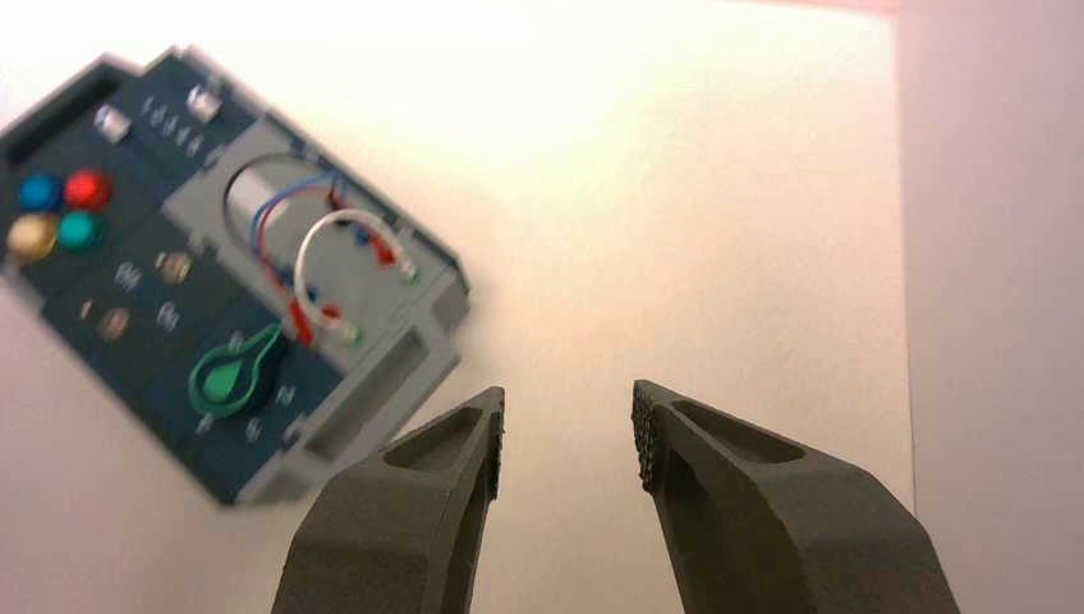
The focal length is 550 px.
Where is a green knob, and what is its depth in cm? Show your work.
Location: (232, 377)
Opposite edges: (228, 344), (253, 407)
Size in pixels = sqrt((253 - 228)**2 + (407 - 344)**2) = 68 px
Actual size ~ 4.4 cm
Distance = focal length * actual size / size in pixels = 550 * 4.4 / 68 = 35.6 cm
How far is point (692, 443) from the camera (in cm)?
9.9
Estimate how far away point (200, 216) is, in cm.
39.5
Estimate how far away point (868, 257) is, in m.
0.472
